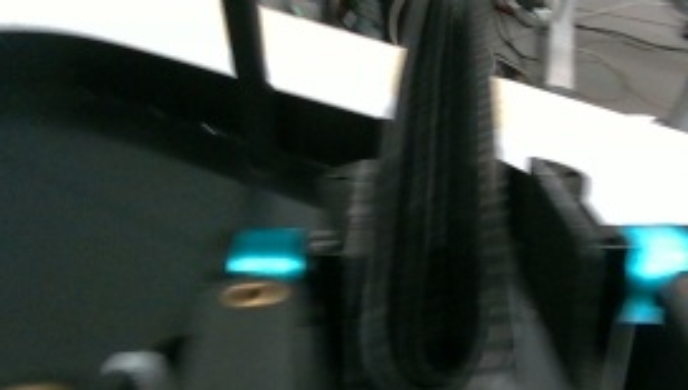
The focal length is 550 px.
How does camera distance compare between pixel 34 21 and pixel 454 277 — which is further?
pixel 34 21

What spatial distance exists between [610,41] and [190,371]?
1834 millimetres

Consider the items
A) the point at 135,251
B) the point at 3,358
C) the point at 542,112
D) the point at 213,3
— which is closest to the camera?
the point at 3,358

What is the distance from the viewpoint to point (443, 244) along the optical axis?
9.4cm

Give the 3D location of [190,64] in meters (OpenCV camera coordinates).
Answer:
(-0.056, -0.048, 0.217)

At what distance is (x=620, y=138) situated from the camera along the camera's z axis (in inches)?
9.72

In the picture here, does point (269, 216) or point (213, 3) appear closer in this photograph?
point (269, 216)

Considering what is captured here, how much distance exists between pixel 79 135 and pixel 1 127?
1.20 inches

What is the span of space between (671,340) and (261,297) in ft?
0.179

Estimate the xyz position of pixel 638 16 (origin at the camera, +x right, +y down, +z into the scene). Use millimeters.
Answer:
(975, -592, 1761)

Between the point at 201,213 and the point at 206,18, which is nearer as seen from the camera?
the point at 201,213

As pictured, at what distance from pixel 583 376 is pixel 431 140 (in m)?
0.048

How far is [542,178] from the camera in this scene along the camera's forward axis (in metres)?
0.100

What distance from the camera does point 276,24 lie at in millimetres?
336

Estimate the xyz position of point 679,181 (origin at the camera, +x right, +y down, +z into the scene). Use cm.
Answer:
(14.5, -0.6, 22.4)

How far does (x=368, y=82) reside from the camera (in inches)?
11.71

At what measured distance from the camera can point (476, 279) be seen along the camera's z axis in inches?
3.51

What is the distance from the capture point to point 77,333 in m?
0.168

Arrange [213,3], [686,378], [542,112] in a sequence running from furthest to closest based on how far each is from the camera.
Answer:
[213,3]
[542,112]
[686,378]

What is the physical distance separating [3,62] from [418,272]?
220mm

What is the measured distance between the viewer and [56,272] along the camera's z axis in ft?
0.603

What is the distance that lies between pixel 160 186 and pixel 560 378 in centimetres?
15.4

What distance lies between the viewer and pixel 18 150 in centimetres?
22.7
